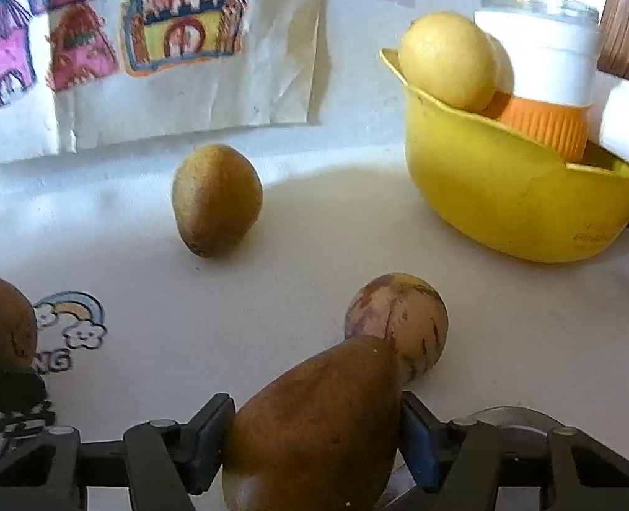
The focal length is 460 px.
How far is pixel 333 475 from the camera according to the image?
10.6cm

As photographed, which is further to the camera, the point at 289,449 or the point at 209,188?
the point at 209,188

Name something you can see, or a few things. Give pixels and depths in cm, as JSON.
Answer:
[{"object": "pear-shaped fruit", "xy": [318, 438], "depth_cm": 10.9}]

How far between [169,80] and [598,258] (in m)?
0.326

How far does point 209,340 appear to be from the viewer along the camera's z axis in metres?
0.218

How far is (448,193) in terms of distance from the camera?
270 mm

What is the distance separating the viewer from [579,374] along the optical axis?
0.706ft

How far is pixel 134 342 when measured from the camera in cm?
21.2

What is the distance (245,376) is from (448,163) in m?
0.160

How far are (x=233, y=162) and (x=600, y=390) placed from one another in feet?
0.774

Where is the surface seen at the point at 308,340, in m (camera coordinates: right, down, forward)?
(-0.003, 0.041, 0.223)

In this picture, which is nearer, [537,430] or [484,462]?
[484,462]

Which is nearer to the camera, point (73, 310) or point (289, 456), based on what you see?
point (289, 456)

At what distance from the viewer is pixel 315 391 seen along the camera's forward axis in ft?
0.392

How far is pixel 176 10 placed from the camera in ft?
0.857

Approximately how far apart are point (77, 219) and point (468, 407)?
10.28 inches

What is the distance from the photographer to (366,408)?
4.54 inches

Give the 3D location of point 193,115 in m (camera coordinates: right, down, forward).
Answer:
(-0.085, -0.101, 0.312)
